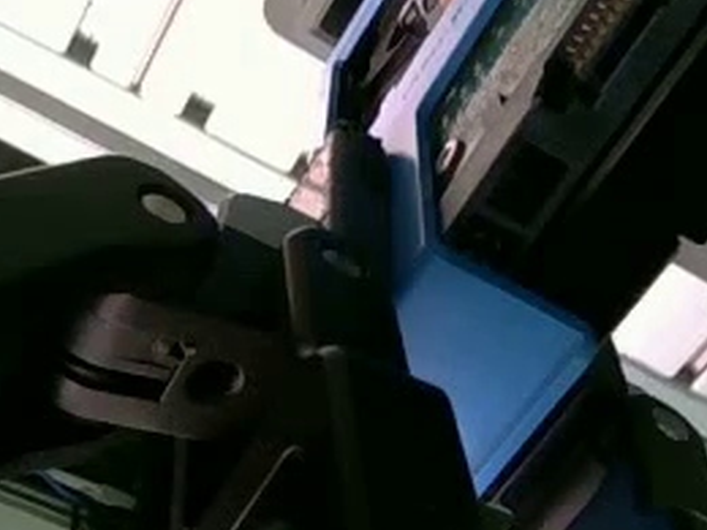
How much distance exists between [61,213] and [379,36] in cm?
14.0

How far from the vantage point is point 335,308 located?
107mm

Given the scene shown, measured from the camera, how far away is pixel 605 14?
0.380ft

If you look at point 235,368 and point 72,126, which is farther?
point 72,126

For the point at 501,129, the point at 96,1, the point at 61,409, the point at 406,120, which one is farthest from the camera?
the point at 96,1

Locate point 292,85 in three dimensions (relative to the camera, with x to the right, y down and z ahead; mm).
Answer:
(-19, -56, 341)

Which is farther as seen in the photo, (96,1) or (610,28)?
(96,1)

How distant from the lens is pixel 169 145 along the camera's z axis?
0.353m

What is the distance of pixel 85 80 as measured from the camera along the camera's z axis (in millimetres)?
343

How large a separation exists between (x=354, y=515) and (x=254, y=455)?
2.2 cm

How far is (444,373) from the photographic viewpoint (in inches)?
5.16

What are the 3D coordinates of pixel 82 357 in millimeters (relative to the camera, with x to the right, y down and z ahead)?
(-26, 9, 104)

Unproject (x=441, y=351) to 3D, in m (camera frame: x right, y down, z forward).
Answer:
(0.011, 0.011, 0.130)

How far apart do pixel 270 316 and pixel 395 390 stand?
24 millimetres

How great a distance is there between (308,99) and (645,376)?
0.518 feet

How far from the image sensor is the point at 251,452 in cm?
9.9

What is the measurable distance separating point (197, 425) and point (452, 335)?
35 millimetres

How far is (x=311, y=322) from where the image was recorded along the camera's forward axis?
10.3cm

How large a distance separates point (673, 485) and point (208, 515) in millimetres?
48

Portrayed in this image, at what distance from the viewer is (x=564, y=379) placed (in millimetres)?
129

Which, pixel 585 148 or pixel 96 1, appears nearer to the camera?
pixel 585 148

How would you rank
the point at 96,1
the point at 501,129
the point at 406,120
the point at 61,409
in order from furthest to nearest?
the point at 96,1 > the point at 406,120 > the point at 501,129 > the point at 61,409

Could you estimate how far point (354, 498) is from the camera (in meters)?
0.080
